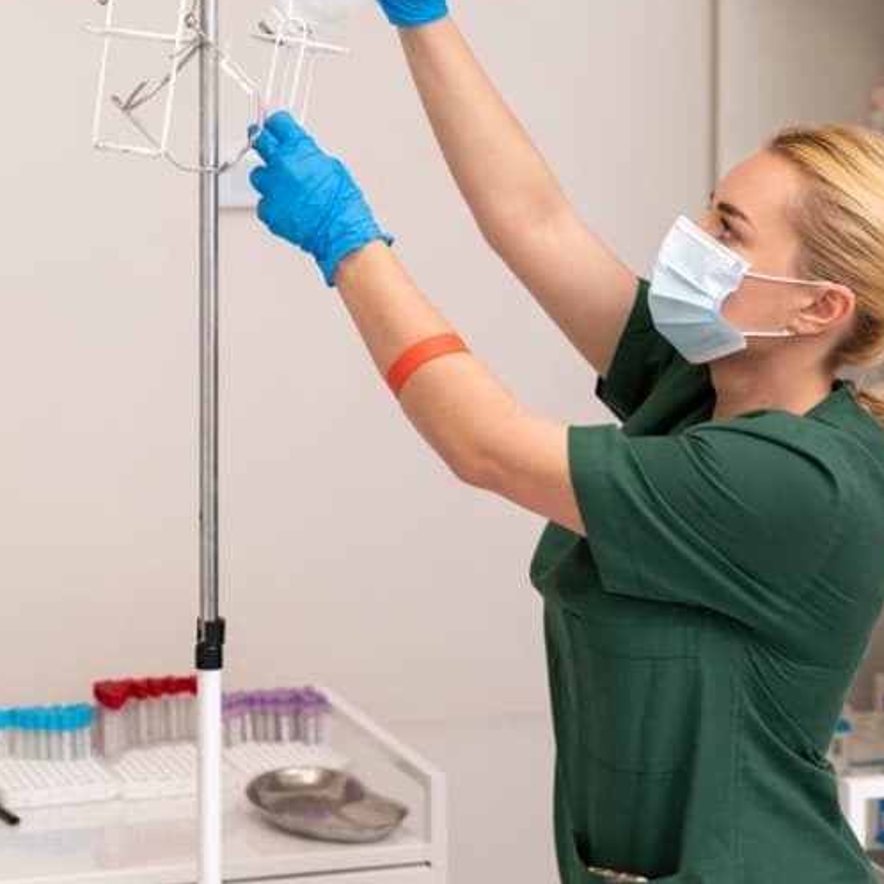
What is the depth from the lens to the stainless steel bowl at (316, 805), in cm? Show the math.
Edges: (244, 789), (407, 817)
Real span across the view ≈ 18.9 cm
Apparent span = √((407 - 244)² + (817 - 789)²) = 165 px
Focal length ≈ 2020 px
Distance from the camera = focal length × real span / apparent span = 2020 × 18.9 / 165 = 231.4 cm
